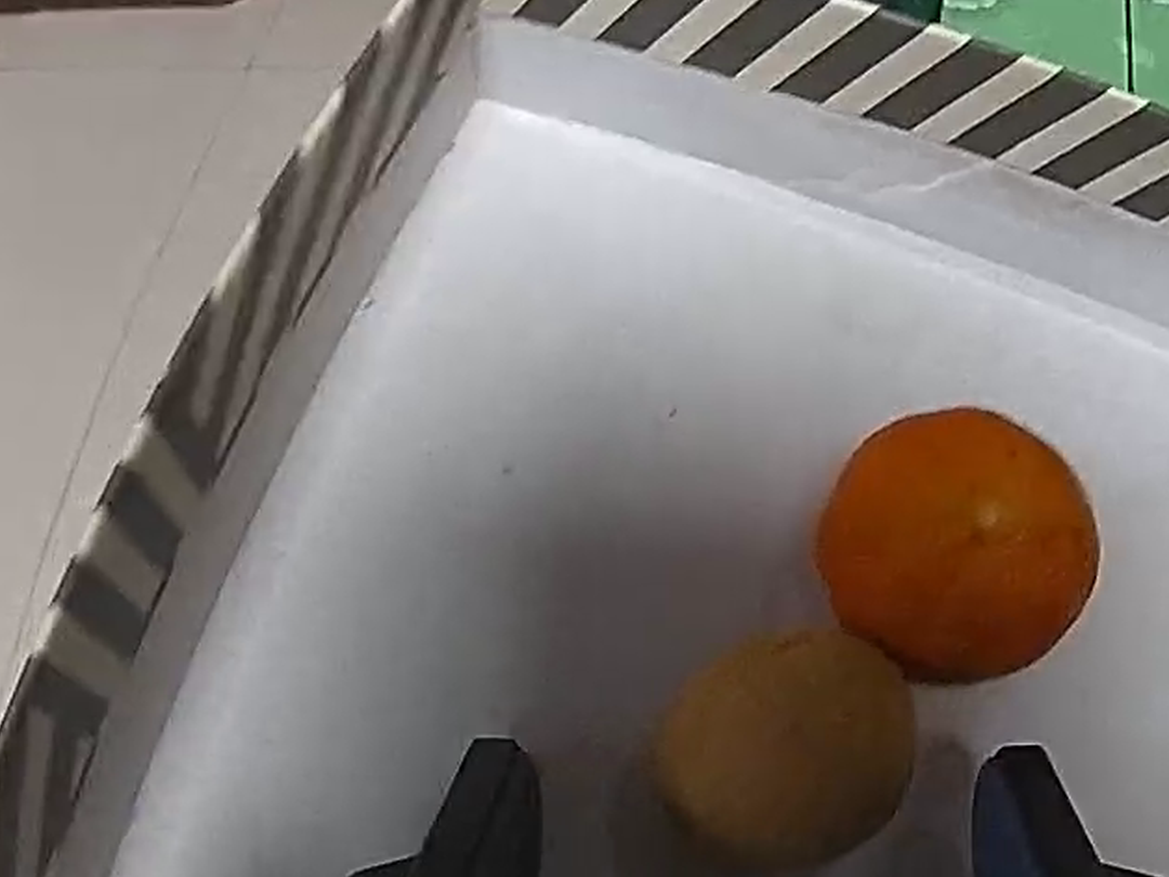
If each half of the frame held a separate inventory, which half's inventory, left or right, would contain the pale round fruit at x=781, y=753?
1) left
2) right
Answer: 2
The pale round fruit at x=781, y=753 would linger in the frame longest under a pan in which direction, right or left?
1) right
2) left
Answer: 1
